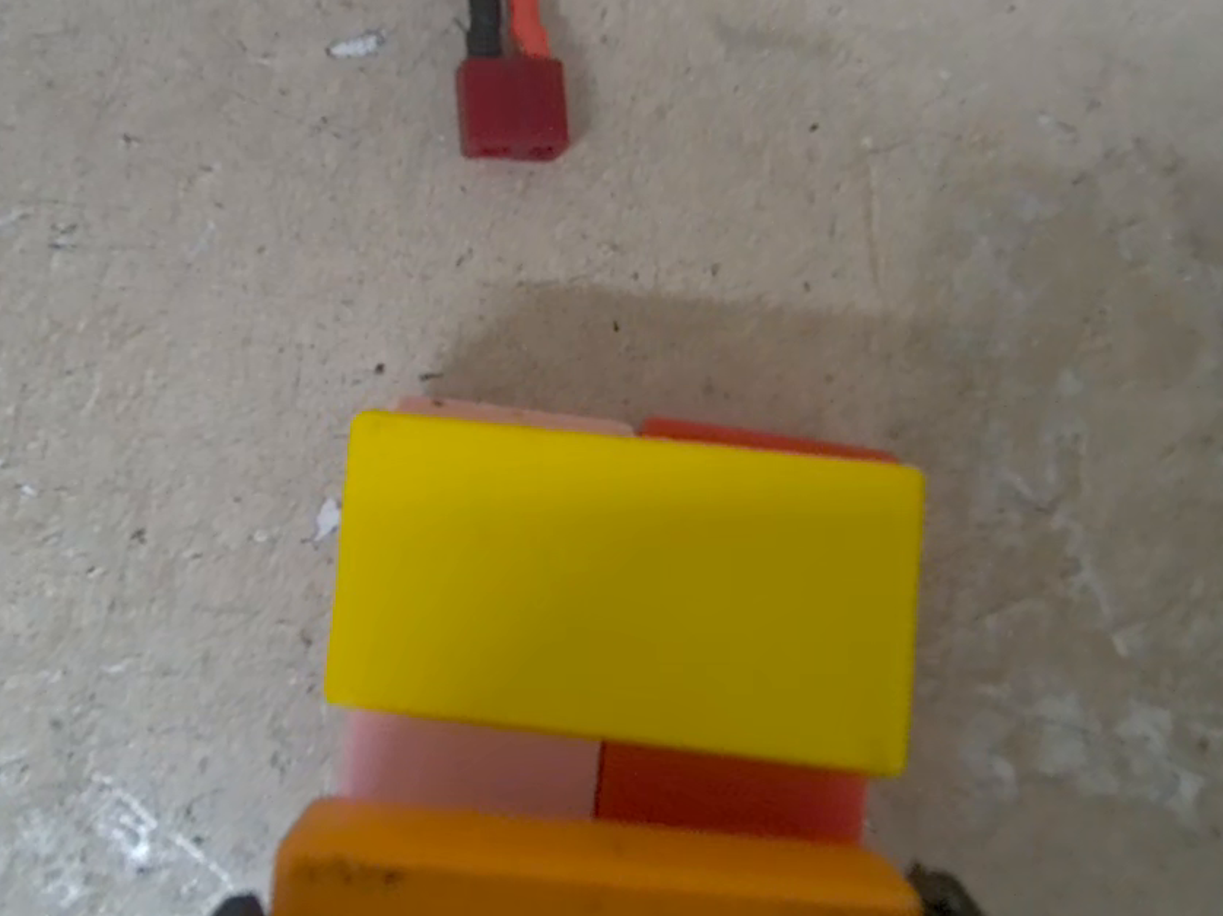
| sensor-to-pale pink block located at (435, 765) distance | 0.10 m |
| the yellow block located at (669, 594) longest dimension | 0.06 m |
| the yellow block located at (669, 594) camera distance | 0.10 m |
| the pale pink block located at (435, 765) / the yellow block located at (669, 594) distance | 0.03 m |
